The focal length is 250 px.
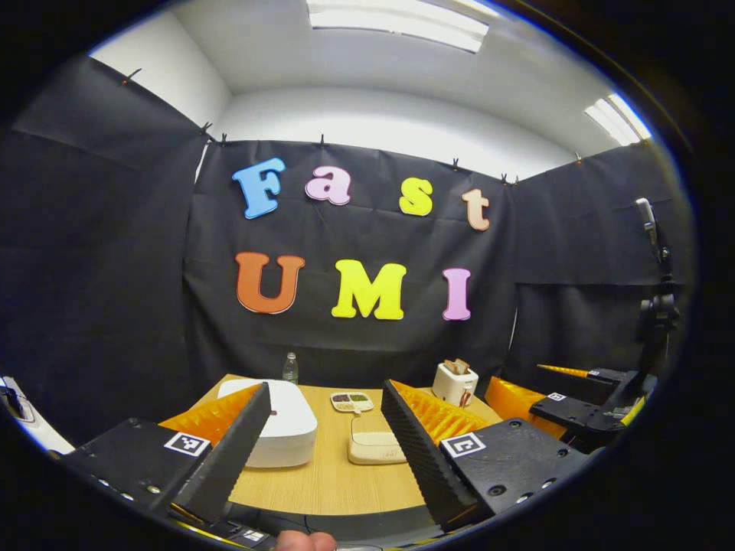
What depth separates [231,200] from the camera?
0.973 metres

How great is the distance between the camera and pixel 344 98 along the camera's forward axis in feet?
3.939

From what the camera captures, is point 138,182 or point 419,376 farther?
point 419,376

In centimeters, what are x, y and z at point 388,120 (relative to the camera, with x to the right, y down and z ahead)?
(16.8, -107.8, 121.9)

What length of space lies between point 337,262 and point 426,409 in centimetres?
96.9

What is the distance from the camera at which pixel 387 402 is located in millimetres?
137

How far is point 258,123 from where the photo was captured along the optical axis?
3.522 ft

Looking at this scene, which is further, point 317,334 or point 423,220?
point 423,220

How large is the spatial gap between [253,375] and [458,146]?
6.031ft

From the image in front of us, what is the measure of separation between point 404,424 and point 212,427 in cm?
9.3

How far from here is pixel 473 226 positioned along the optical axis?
3.752ft

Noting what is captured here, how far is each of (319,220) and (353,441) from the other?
3.131ft

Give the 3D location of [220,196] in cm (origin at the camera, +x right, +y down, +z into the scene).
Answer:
(-68.4, -43.5, 94.7)

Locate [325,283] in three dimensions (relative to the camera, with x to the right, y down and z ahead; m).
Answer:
(-0.181, 0.039, 1.034)

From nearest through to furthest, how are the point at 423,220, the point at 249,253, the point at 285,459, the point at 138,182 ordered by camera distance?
the point at 285,459
the point at 138,182
the point at 249,253
the point at 423,220

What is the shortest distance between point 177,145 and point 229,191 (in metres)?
0.386

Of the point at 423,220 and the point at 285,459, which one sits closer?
the point at 285,459

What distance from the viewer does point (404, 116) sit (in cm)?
124.3

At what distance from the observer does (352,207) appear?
1.075 meters

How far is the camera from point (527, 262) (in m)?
1.084

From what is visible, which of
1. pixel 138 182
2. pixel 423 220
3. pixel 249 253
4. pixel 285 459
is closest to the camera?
pixel 285 459

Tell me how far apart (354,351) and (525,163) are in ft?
6.090

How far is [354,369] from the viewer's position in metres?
1.012
